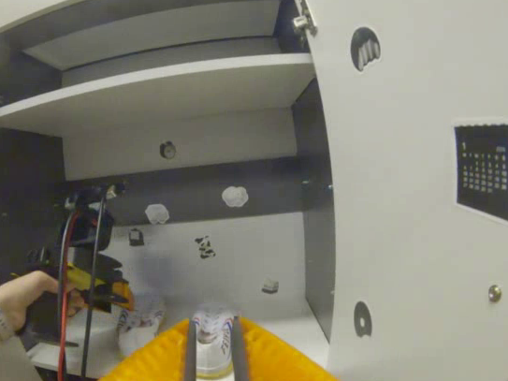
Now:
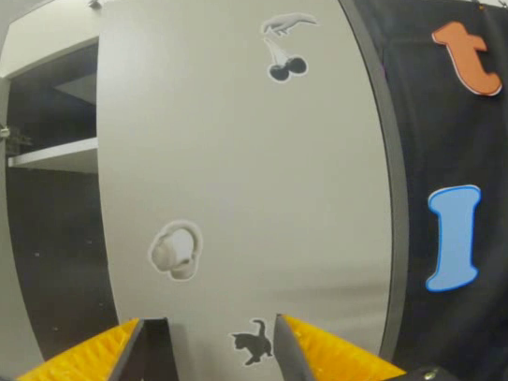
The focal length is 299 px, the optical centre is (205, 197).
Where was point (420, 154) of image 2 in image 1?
hidden
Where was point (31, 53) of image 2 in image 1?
[8, 15]
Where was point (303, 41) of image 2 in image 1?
moved
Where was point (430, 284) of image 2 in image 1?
hidden
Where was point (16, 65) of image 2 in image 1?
out of view
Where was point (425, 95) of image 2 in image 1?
hidden
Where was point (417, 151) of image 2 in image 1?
hidden
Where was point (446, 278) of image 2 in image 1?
hidden
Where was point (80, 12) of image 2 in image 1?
out of view
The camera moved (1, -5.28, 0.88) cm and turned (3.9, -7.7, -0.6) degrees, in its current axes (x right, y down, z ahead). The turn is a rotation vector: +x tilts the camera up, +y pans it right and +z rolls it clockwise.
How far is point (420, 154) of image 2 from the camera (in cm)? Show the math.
In image 1: hidden, so can't triangulate
Depth: about 56.4 cm
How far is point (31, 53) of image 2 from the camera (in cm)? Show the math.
In image 1: (8, 15)
Lens distortion: too large to triangulate
Depth: about 37.0 cm
